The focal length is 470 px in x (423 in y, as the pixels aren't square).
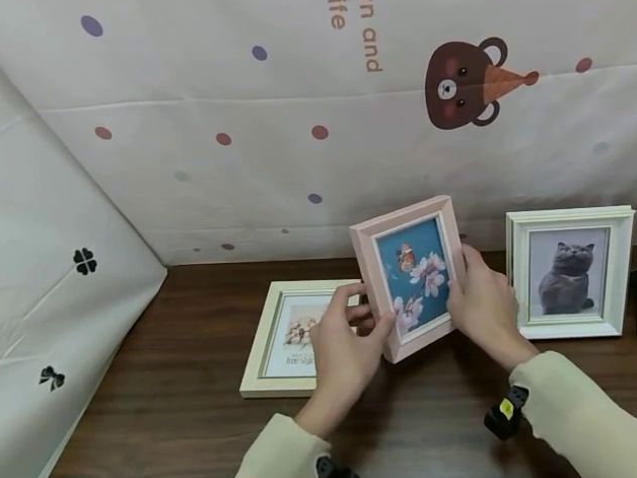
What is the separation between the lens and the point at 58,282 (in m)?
0.644

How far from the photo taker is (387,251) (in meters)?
0.565

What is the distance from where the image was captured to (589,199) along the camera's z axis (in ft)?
2.026

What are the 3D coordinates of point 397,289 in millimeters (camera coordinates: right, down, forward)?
(98, 69, 584)

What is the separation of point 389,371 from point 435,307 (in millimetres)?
111

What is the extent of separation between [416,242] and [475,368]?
0.196 meters

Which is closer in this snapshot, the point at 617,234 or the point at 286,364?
the point at 617,234

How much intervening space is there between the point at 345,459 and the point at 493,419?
183 mm

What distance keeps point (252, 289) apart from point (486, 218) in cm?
39.9

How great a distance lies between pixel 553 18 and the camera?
41.4 cm

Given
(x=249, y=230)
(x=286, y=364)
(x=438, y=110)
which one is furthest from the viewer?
(x=249, y=230)

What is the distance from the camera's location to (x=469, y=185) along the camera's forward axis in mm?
609

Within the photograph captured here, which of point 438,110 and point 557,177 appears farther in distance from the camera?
point 557,177

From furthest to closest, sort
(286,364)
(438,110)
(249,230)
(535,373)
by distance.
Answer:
1. (249,230)
2. (286,364)
3. (438,110)
4. (535,373)

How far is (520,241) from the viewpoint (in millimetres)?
562

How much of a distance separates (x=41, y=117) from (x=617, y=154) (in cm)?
70.5

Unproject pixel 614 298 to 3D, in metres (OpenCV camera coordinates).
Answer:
(0.381, 0.088, 0.575)

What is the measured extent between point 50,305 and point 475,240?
0.576 meters

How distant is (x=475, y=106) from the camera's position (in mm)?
502

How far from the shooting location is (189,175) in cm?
65.1

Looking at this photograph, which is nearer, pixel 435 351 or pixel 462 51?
pixel 462 51

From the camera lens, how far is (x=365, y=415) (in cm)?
60.9

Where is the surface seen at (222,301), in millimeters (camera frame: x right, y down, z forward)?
(-150, 107, 796)
